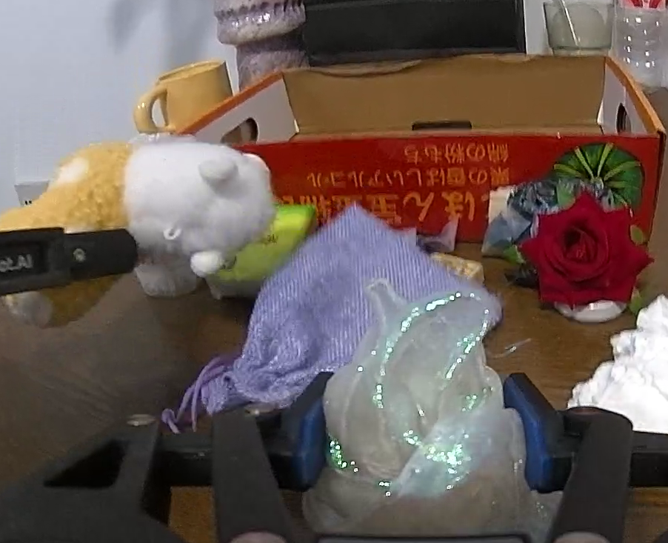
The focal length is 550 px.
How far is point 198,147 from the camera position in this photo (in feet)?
0.74

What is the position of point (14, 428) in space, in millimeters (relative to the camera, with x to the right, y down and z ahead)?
(-176, 84, 254)

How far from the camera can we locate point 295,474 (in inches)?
3.68

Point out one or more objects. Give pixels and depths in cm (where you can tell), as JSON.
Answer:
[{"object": "box", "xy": [459, 173], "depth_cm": 30.2}, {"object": "green packet", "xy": [266, 244]}, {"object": "crumpled white tissue", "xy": [659, 366], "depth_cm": 17.0}, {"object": "plush toy", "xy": [185, 203], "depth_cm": 21.8}, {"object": "purple cloth bag", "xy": [341, 307], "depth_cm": 23.0}, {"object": "shimmery sheer pouch", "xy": [422, 388], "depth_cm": 12.4}]

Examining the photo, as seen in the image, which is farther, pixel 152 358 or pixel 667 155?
pixel 667 155

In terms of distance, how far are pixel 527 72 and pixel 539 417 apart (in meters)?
0.44

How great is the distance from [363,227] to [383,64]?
0.31m

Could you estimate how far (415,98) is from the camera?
1.675ft

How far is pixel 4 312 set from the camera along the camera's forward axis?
0.37m

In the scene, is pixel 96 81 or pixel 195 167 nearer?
pixel 195 167

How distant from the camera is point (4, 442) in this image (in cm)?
24.5

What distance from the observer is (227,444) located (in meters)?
0.09

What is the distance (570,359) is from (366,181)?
0.525 feet

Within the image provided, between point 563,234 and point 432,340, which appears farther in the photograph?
point 563,234

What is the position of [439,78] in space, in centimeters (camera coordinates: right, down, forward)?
(9.6, -18.3, 49.1)

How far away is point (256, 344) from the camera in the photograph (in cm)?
22.5

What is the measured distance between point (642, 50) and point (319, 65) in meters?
0.39

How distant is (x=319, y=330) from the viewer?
0.23 meters
